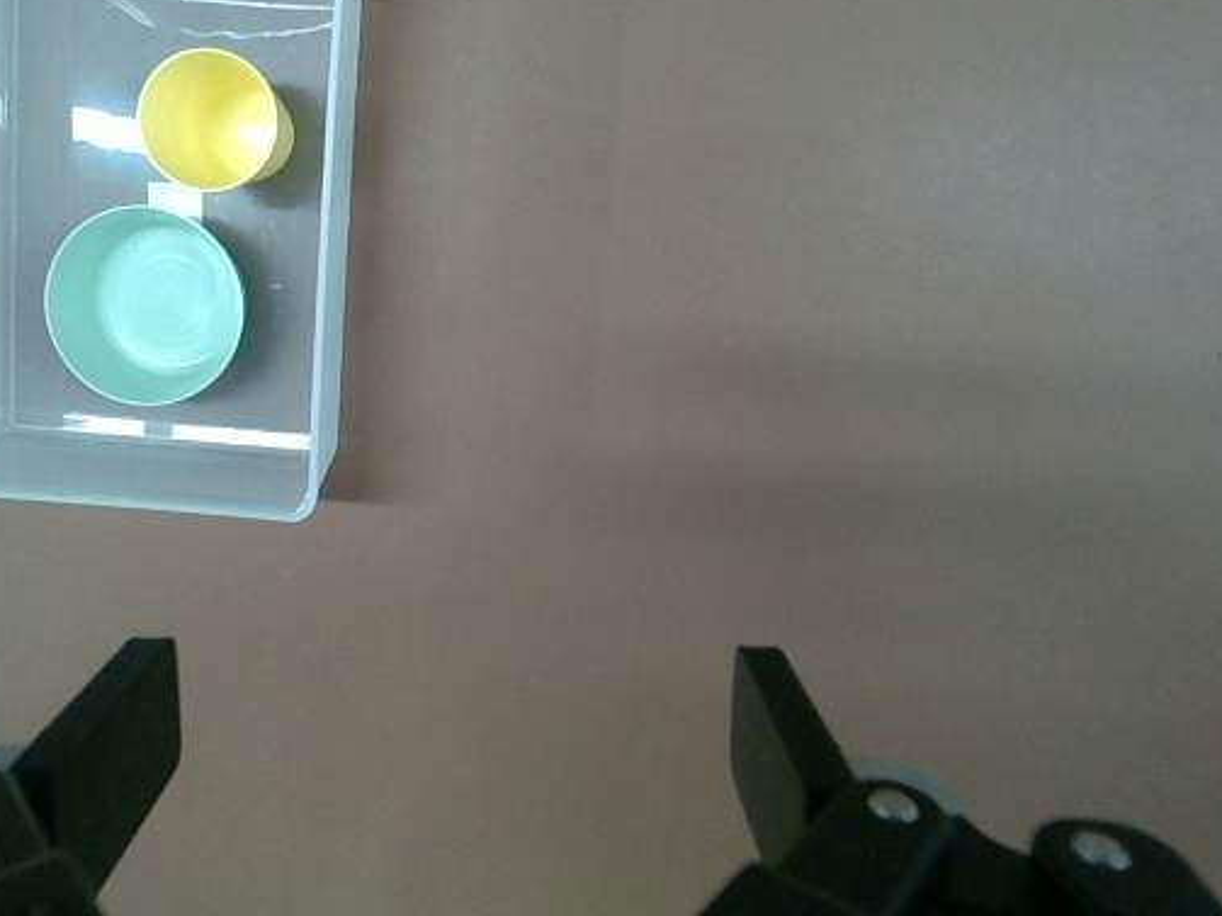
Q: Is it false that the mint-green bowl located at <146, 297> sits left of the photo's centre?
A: No
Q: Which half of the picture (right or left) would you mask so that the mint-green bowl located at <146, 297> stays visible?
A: Right
